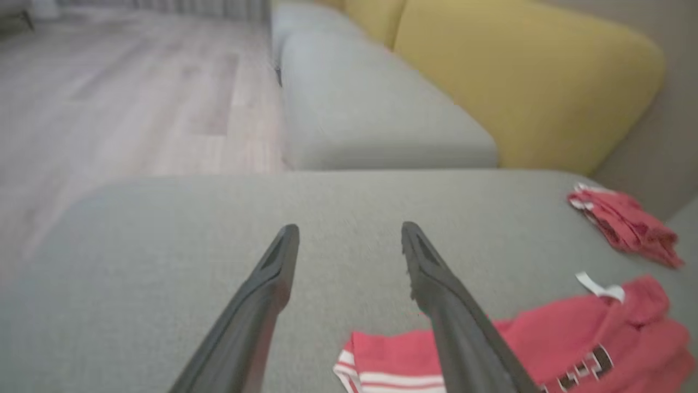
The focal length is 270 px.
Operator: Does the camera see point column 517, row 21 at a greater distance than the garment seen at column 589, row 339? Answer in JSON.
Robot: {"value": true}
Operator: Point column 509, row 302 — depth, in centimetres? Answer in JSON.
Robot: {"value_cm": 31.1}
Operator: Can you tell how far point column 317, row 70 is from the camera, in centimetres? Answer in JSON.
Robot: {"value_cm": 90.9}
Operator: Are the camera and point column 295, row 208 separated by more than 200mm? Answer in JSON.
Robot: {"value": true}
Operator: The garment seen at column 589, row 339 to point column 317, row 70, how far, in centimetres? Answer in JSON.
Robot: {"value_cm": 95.8}
